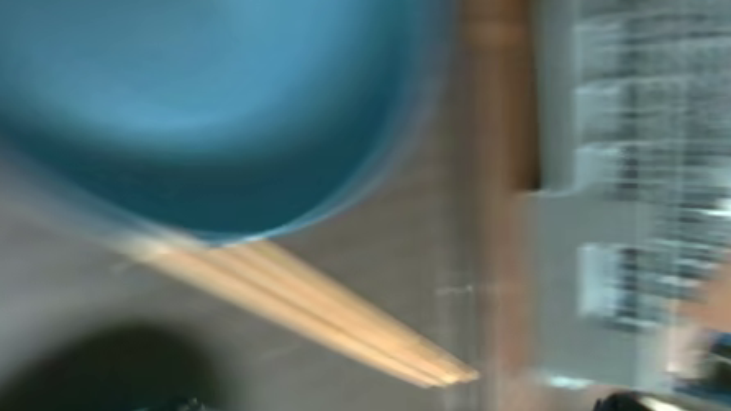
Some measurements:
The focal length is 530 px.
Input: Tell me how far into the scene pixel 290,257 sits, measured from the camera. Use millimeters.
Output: 264
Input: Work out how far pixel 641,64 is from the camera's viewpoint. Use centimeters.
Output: 33
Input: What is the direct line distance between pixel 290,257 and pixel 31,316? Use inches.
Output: 4
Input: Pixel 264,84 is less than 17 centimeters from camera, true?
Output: no
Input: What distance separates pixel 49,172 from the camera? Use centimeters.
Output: 20
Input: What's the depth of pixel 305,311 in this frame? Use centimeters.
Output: 27
